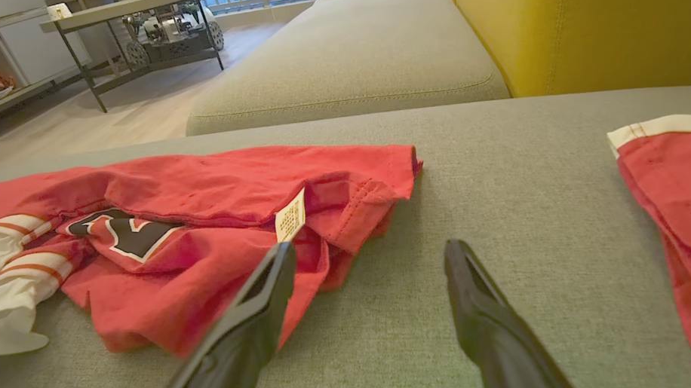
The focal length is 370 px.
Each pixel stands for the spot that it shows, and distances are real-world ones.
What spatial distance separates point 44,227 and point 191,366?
25.0 cm

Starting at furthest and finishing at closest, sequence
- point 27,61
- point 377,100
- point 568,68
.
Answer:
1. point 27,61
2. point 377,100
3. point 568,68

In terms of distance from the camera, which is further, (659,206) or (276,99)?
(276,99)

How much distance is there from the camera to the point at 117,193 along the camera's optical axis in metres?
0.244

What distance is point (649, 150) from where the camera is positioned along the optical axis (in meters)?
0.201

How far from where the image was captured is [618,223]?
0.641 feet

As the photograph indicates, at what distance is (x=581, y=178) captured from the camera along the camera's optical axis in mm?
234

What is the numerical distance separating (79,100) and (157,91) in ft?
1.881

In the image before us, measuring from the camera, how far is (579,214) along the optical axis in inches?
8.10

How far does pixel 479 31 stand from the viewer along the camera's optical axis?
0.865 m

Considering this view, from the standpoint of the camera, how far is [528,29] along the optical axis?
1.707 ft

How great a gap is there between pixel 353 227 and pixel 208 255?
0.071m

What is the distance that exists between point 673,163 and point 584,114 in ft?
0.483

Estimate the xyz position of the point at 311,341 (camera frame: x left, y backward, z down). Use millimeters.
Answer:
(16, -173, 70)

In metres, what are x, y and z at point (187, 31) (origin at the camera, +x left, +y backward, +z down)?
(1.164, -2.871, -1.200)

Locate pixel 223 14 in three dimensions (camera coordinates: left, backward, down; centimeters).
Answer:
(119.9, -384.2, -177.0)

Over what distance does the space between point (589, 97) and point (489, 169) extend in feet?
0.642

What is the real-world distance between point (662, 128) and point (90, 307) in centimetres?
33.9

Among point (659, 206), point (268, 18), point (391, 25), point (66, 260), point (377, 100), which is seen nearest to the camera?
point (659, 206)

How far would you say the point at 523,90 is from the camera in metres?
0.562

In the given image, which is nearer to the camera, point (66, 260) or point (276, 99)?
point (66, 260)

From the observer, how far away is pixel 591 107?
33.3 centimetres

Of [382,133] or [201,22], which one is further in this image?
[201,22]
